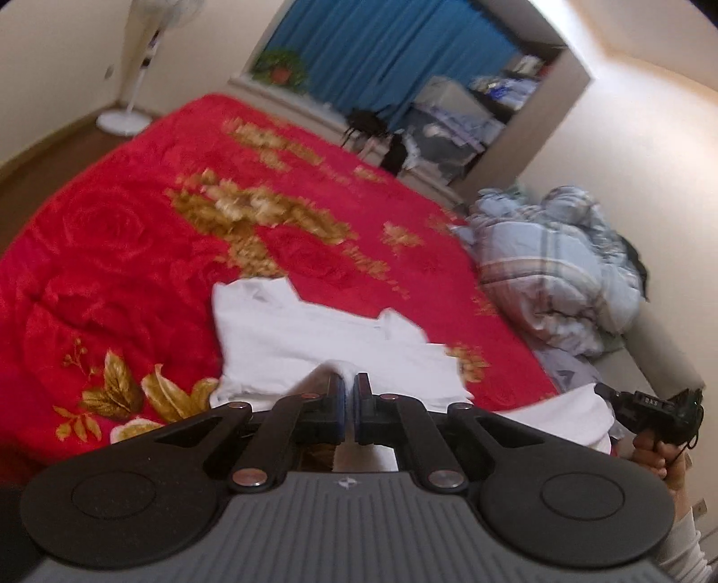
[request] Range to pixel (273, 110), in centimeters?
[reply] 192.9
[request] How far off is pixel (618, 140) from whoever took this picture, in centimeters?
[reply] 169.8
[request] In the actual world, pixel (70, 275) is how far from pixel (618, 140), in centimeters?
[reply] 300.4
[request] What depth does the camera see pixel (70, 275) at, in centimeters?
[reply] 33.5
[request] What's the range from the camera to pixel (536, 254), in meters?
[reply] 1.162
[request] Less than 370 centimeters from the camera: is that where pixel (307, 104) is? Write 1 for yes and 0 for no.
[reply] 1
